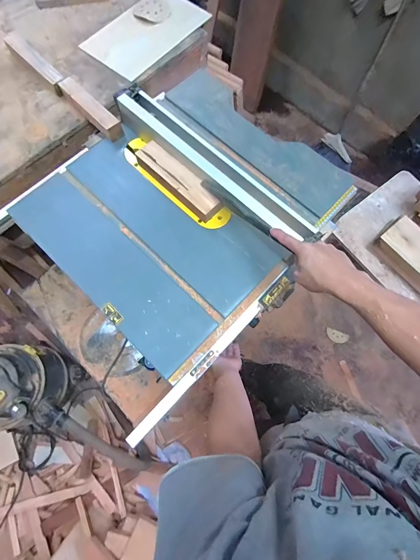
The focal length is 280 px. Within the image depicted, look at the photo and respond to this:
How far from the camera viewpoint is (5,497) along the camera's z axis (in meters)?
1.218

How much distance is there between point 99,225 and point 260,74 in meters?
1.991

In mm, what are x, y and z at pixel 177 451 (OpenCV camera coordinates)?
(-151, 806, 1333)

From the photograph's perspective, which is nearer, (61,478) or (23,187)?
(23,187)

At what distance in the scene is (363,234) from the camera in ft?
4.101

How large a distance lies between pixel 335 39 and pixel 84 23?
1455mm

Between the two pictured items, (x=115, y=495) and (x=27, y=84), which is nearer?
(x=27, y=84)

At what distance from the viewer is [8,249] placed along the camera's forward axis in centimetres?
101.3

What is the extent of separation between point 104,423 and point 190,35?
5.237 ft

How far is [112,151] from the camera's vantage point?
75.3 cm

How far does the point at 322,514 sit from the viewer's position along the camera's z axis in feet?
0.795

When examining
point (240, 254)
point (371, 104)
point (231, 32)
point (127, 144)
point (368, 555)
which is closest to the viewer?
point (368, 555)

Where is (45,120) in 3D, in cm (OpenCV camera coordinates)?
(-46.8, -45.4, 80.7)

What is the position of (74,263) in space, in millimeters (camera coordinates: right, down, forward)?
(-303, -37, 633)

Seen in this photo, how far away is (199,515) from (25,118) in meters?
1.013

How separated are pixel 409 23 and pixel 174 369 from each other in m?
1.896

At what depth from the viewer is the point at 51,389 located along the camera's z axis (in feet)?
3.665

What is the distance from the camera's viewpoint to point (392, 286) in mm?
1177

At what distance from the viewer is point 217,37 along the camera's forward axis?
2.140 meters

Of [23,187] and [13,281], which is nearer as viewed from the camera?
[23,187]

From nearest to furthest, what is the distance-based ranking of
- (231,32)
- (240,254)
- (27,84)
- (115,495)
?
(240,254) < (27,84) < (115,495) < (231,32)

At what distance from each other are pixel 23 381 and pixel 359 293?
1147 millimetres

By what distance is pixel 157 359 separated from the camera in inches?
22.91
